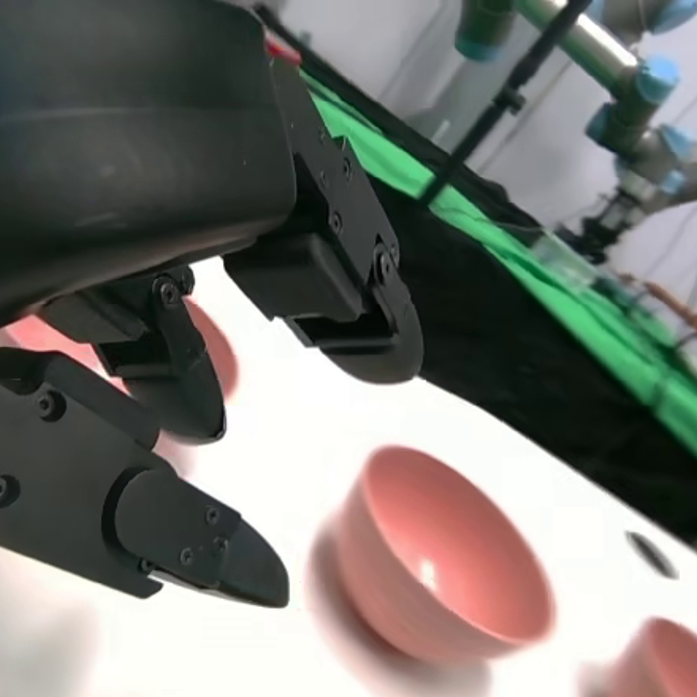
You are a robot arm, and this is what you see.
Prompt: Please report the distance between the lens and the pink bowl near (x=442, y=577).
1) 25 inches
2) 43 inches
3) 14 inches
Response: 3) 14 inches

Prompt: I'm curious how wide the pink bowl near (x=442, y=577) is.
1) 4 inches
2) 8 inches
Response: 1) 4 inches

